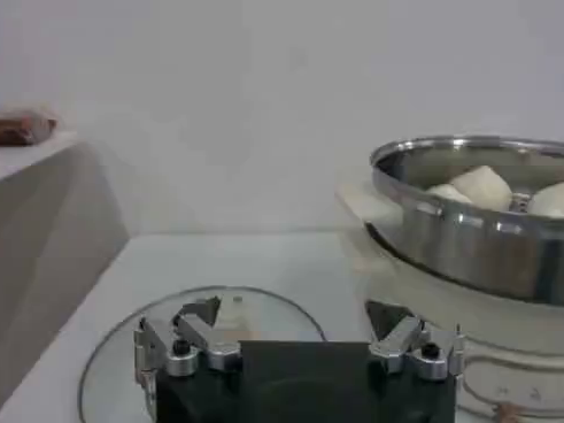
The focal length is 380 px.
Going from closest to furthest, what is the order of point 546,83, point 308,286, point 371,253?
point 371,253
point 308,286
point 546,83

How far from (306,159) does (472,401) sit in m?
0.456

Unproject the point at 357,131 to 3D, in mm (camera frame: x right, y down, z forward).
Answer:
(134, -141, 673)

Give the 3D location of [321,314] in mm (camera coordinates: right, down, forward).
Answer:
(54, 142, 524)

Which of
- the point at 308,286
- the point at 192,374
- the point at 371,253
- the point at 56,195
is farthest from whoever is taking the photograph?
the point at 56,195

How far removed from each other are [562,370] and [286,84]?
0.528 m

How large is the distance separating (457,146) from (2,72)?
747mm

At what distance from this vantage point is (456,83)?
2.084 feet

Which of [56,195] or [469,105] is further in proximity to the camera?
[56,195]

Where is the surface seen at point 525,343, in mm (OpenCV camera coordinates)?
(208, 113, 324)

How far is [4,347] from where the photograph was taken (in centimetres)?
90.0

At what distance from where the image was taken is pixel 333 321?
0.509m

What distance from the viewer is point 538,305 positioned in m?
0.298

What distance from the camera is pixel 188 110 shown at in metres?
0.666

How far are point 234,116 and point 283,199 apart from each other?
0.178m

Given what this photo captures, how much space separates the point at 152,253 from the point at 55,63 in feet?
1.196

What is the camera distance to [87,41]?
62.2cm

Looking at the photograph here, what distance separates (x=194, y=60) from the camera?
63.1 centimetres

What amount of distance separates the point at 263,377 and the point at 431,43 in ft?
2.091

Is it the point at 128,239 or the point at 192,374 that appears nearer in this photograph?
the point at 192,374

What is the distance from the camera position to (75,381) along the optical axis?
16.43 inches

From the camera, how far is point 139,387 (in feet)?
1.335

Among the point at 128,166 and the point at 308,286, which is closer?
the point at 308,286
